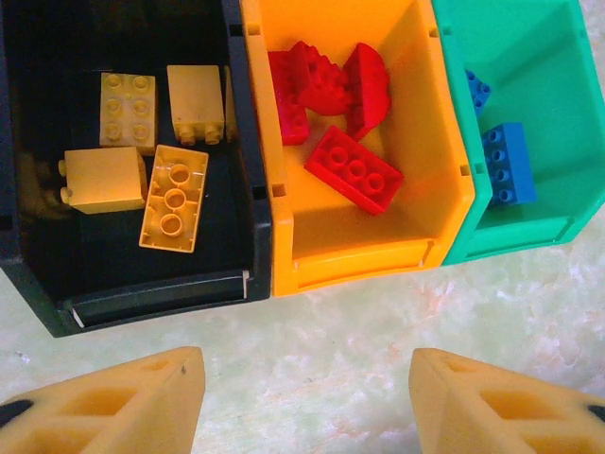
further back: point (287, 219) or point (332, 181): point (332, 181)
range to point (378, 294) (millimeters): 279
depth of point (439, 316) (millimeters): 289
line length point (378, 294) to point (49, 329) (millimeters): 209
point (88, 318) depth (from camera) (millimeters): 199
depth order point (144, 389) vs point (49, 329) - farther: point (49, 329)
